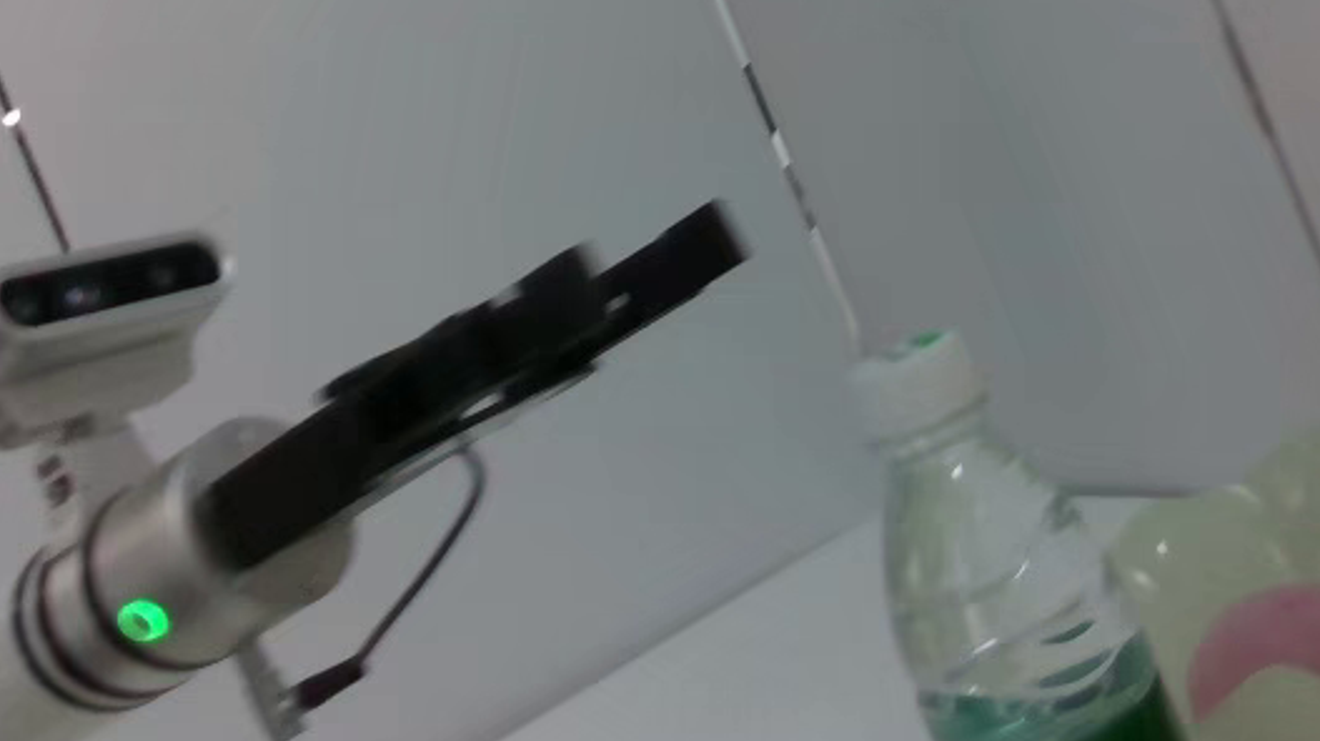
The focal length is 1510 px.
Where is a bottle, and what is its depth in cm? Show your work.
Position in the image: (1025, 649)
Opposite edges: (891, 610), (1088, 536)
Span in the image = √((1088 − 891)² + (610 − 536)²) = 210 px
Physical span ≈ 5.4 cm
Distance = focal length × physical span / span in the image = 1510 × 5.4 / 210 = 38.8 cm
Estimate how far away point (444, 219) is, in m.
0.888
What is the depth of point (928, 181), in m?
0.864
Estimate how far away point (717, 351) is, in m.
0.950
